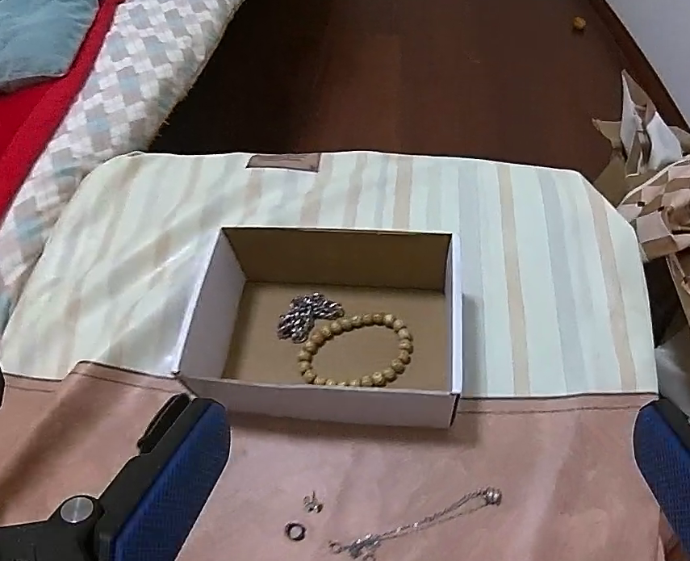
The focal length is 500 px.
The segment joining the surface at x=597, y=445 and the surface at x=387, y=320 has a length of 18 centimeters.
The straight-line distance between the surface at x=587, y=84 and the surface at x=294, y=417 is 134 centimeters.
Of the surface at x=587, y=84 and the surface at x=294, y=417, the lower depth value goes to the surface at x=294, y=417.
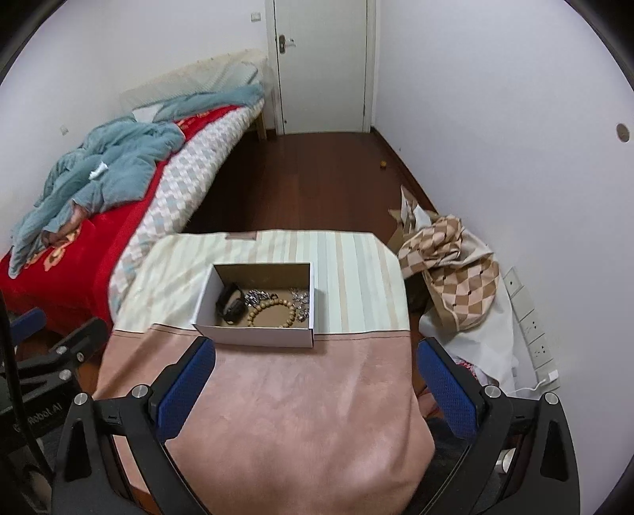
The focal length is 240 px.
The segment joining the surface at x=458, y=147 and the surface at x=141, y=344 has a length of 130 centimeters.
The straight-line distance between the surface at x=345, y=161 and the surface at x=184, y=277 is 160 centimeters.
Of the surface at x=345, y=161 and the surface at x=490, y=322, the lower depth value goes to the surface at x=490, y=322.
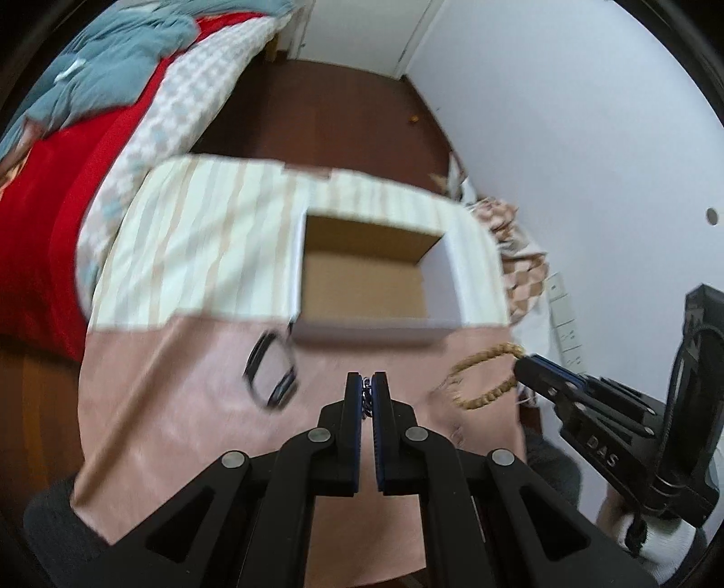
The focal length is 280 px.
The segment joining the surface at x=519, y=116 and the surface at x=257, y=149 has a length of 112 centimeters.
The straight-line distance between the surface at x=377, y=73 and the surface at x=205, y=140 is 165 centimeters.
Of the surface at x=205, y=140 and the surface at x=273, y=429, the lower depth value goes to the surface at x=273, y=429.
